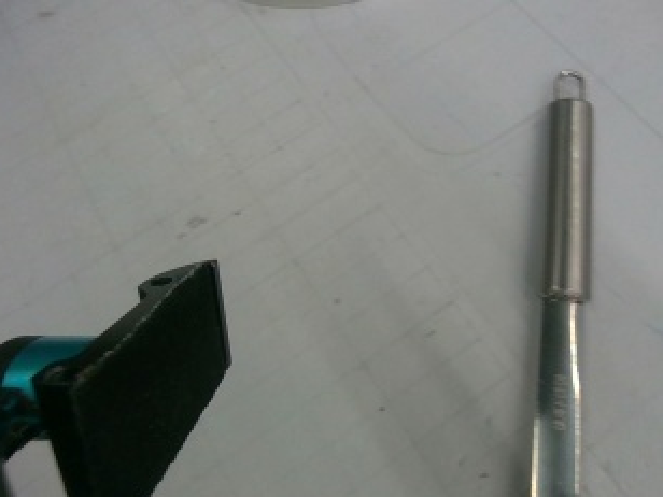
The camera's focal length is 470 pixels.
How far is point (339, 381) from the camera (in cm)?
19.8
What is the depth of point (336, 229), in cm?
22.2
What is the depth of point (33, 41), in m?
0.28
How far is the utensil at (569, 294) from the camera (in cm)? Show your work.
True size: about 1.8 cm
Edge pixels: (544, 293), (587, 295)
Size in pixels = sqrt((587 - 544)^2 + (295 - 293)^2) = 43 px
Depth = focal length * true size / size in pixels = 470 * 1.8 / 43 = 19.7 cm
